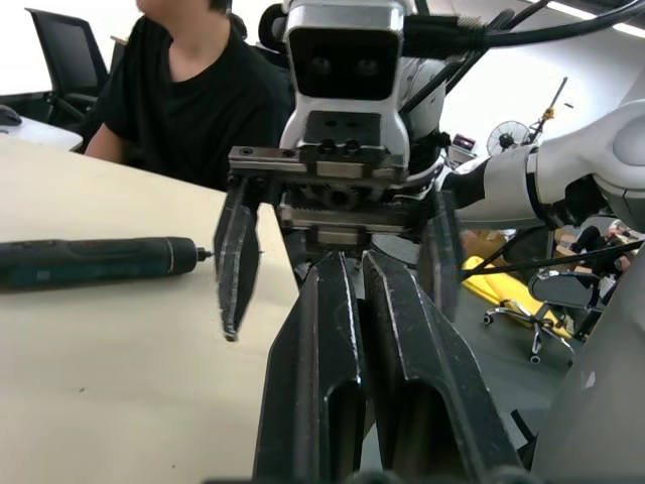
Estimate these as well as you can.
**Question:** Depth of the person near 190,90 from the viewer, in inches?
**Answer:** Approximately 33.5in

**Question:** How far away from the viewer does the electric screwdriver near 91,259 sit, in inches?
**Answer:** Approximately 13.1in

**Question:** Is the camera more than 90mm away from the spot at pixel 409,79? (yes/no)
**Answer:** Yes

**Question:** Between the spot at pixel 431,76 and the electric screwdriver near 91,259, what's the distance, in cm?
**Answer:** Approximately 29.8cm

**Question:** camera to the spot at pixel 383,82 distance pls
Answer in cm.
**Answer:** Approximately 15.4cm

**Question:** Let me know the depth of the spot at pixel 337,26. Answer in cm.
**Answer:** Approximately 13.2cm

